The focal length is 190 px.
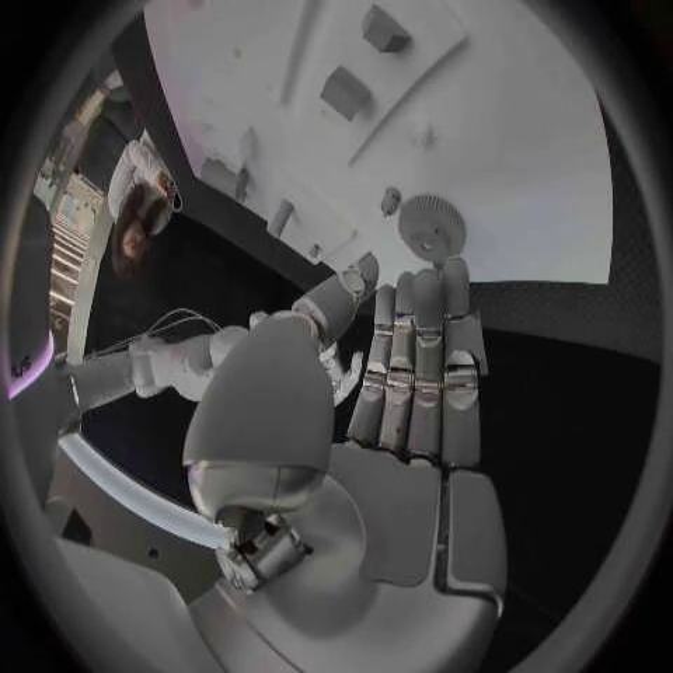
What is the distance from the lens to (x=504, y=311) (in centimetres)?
20.8

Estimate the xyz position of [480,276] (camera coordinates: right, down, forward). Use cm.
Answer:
(15.5, -5.3, 17.8)

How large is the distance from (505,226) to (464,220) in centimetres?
3.4

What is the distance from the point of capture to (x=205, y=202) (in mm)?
337

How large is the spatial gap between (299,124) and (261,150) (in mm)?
66

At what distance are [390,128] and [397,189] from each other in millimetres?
49

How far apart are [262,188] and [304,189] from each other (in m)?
0.082

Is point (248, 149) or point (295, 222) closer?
point (248, 149)

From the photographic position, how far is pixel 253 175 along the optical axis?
0.650 feet

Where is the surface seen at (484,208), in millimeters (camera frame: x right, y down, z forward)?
(108, -77, 109)

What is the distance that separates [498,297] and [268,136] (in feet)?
0.956

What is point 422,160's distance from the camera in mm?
106

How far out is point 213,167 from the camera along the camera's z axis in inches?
6.71

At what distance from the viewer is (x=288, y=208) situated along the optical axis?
0.657 ft

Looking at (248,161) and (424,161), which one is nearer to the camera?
(424,161)

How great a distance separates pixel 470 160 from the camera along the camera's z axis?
0.086m

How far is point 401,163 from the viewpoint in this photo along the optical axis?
117 millimetres

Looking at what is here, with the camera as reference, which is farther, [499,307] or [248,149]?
[499,307]

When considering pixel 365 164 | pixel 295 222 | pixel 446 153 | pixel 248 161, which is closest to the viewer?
pixel 446 153

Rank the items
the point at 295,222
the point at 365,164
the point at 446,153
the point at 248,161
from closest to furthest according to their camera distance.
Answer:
1. the point at 446,153
2. the point at 365,164
3. the point at 248,161
4. the point at 295,222

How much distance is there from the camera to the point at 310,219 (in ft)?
0.741

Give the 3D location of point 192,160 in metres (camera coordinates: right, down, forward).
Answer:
(-0.225, -0.214, 0.193)

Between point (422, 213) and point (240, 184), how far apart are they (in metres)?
0.213
